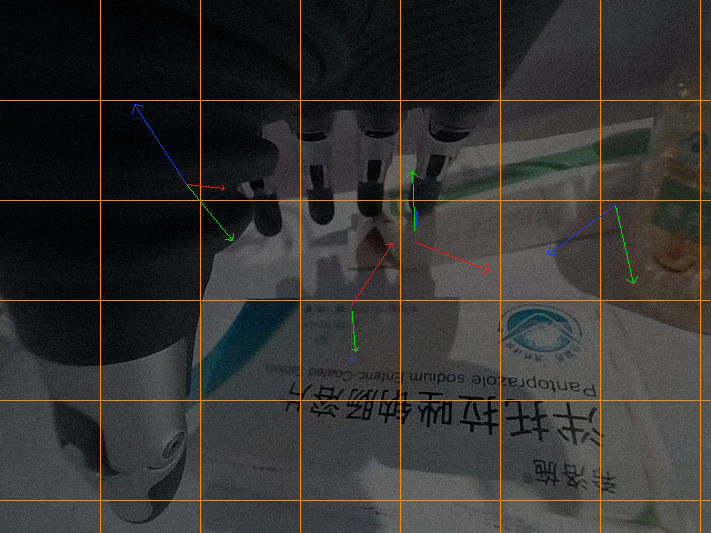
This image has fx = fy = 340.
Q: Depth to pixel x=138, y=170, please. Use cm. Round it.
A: 5 cm
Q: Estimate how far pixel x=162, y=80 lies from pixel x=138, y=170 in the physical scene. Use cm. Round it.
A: 1 cm
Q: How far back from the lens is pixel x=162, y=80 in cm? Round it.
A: 4 cm
